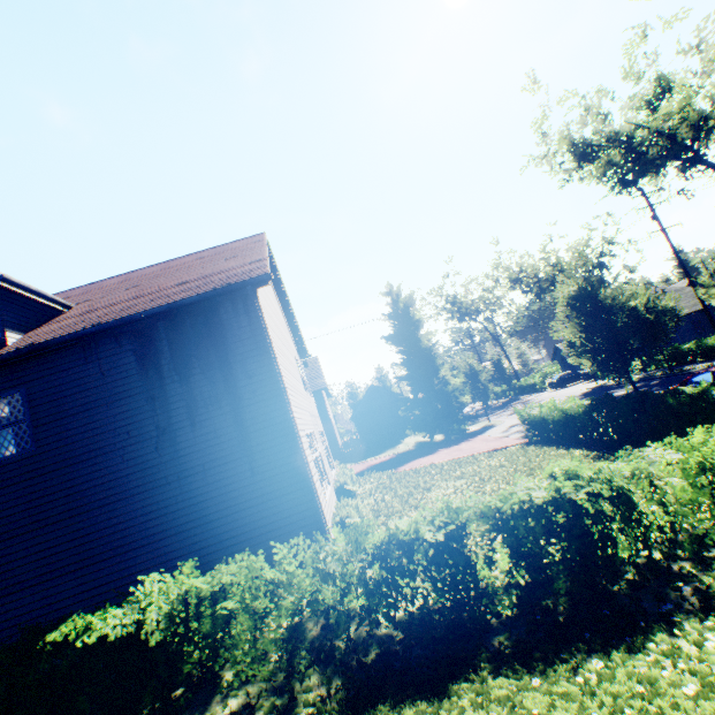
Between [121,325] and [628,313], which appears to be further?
[628,313]

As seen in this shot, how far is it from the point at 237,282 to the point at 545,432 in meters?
15.9

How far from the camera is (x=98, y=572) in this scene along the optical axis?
8.47m

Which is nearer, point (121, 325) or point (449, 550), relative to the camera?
point (449, 550)

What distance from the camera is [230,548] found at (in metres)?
8.65

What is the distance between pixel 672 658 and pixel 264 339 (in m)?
8.69

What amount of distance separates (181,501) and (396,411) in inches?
1164

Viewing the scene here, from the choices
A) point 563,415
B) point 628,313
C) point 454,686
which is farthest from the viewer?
point 563,415

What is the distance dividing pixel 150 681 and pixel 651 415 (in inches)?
552

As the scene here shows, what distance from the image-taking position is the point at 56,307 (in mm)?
11249

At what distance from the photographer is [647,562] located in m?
5.14

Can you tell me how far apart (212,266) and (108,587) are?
9088mm

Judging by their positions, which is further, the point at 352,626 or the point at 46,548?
the point at 46,548

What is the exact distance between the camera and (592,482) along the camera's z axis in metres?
5.14

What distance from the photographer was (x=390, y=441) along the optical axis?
34623mm

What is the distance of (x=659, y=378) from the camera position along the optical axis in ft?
86.2

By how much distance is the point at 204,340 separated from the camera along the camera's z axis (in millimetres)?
9539

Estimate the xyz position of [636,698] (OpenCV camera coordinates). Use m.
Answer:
(2.43, 2.98, 3.25)

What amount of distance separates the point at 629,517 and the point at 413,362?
26.1 meters

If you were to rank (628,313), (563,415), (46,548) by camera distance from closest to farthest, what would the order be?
1. (46,548)
2. (628,313)
3. (563,415)

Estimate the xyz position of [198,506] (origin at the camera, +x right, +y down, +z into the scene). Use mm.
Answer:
(-3775, 3533, 8802)

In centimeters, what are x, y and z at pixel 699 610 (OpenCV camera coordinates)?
(381, 282, 414)

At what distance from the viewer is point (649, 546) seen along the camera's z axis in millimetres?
5649
